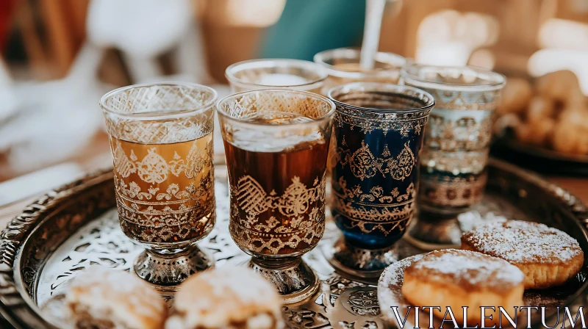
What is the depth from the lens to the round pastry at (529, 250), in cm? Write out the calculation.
Edge pixels: (485, 222), (574, 277)
True span across the line of sight: about 5.5 cm
Span in the image = sqrt((574 - 485)^2 + (277 - 222)^2) = 105 px
Focal length: about 770 px
Distance = focal length * true span / span in the image = 770 * 5.5 / 105 = 40.3 cm
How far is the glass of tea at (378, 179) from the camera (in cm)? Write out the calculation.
Edge pixels: (381, 83), (377, 277)
True span across the line of sight: about 10.6 cm
Span in the image = sqrt((381 - 377)^2 + (277 - 83)^2) = 194 px
Distance = focal length * true span / span in the image = 770 * 10.6 / 194 = 42.1 cm
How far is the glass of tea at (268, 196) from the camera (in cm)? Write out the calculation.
Edge pixels: (304, 91), (286, 304)
True span across the line of sight: about 10.9 cm
Span in the image = sqrt((304 - 286)^2 + (304 - 91)^2) = 214 px
Distance = focal length * true span / span in the image = 770 * 10.9 / 214 = 39.2 cm
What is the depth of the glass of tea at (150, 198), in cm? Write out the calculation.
Edge pixels: (160, 82), (160, 288)
True span across the line of sight: about 10.8 cm
Span in the image = 288 - 82 = 206 px
Distance = focal length * true span / span in the image = 770 * 10.8 / 206 = 40.4 cm
